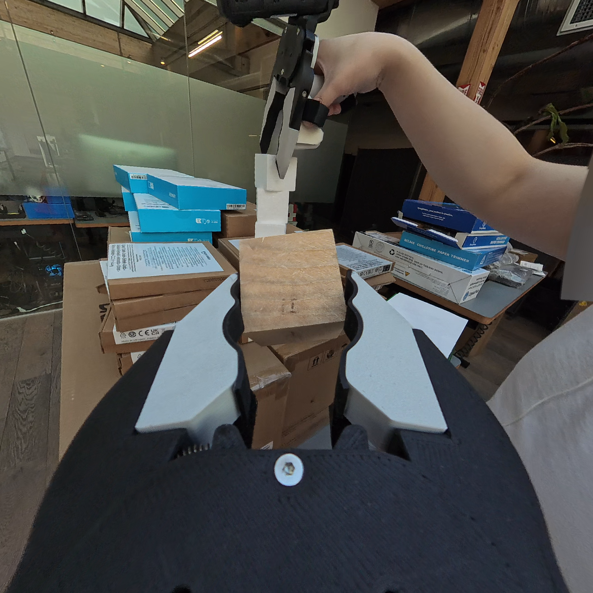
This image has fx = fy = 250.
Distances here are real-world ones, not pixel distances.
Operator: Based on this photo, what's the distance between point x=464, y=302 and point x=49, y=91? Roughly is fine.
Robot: ~2.7 m.
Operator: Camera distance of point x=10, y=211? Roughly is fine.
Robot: ~1.8 m.
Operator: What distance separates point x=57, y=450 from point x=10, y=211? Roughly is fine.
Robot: ~1.8 m.
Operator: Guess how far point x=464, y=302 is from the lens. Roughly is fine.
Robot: ~1.1 m.
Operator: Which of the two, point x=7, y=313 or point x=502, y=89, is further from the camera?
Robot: Point x=502, y=89.
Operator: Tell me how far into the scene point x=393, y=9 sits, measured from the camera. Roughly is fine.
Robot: ~2.7 m.
